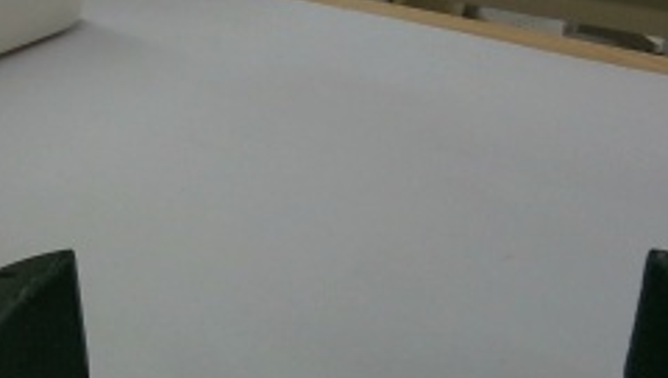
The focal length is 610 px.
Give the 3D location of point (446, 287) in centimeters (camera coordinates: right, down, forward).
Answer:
(4.0, 3.6, 21.9)

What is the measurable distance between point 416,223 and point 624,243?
3.25 inches

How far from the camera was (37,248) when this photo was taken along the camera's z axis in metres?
0.226

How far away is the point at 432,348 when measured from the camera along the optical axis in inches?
7.66

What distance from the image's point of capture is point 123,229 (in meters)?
0.238

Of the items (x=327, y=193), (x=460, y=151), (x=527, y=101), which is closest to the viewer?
(x=327, y=193)

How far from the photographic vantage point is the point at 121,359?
18.4 centimetres

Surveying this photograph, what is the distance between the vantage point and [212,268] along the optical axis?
0.727 ft

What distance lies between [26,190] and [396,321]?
0.561 ft

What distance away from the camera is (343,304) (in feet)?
0.687

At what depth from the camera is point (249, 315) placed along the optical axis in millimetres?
203

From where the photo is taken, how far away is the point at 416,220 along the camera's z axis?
25.1cm

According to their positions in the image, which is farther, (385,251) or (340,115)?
(340,115)

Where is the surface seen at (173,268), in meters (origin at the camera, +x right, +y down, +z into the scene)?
(-0.060, 0.030, 0.220)

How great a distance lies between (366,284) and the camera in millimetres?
218

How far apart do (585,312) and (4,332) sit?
193 mm

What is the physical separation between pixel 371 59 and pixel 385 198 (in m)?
0.154

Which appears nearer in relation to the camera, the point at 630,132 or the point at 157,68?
the point at 630,132

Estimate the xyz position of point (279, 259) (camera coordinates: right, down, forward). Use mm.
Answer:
(-21, 27, 227)

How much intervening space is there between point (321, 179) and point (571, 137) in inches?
5.29

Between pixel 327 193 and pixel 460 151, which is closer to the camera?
pixel 327 193

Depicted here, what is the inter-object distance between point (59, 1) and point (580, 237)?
344 mm

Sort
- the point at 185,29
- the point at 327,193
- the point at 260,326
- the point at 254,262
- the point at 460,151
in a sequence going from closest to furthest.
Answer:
the point at 260,326, the point at 254,262, the point at 327,193, the point at 460,151, the point at 185,29
